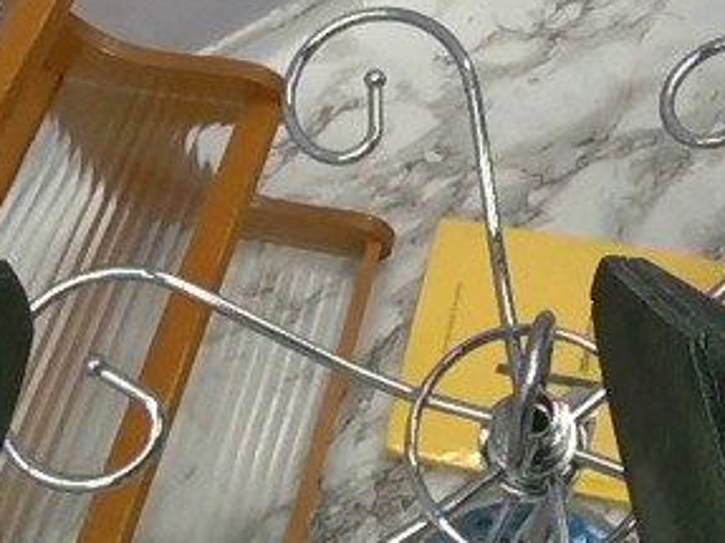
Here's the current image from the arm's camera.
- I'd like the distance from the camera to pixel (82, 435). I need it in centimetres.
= 58.9
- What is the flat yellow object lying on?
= It is lying on a white surface with grey marble veining.
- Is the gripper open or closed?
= It is open.
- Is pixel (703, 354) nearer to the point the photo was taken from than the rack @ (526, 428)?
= Yes
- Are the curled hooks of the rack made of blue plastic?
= No, the curled hooks are shiny silver metal.
